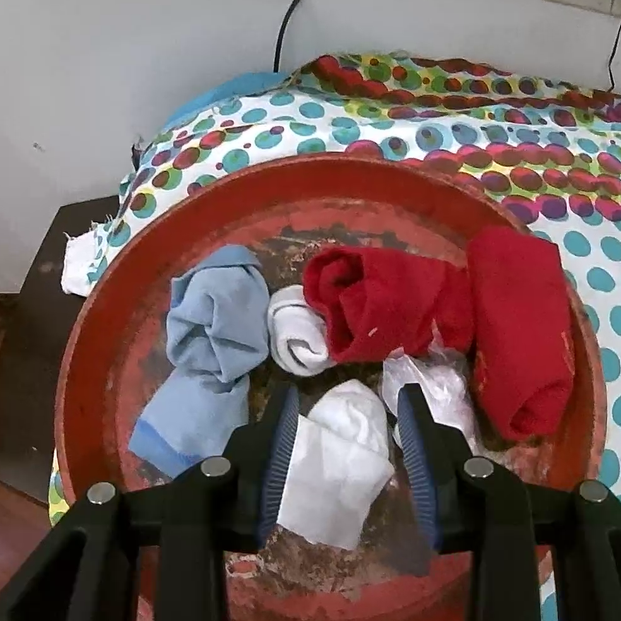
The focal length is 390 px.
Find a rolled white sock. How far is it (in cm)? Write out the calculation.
Pixel: (296, 336)
Edges: (270, 339), (324, 324)
Size in the image = sqrt((324 - 270)^2 + (339 - 324)^2) = 56 px
Real size: about 2.8 cm
Depth = focal length * real size / size in the image = 390 * 2.8 / 56 = 19.5 cm
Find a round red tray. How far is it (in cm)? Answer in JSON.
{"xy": [113, 332], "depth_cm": 24.5}
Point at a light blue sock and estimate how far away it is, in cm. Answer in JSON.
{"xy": [214, 332], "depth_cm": 16.6}
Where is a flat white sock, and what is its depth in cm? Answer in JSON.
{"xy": [344, 462], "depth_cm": 15.9}
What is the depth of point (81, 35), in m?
0.319
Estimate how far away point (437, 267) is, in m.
0.202
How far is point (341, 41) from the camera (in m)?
0.359
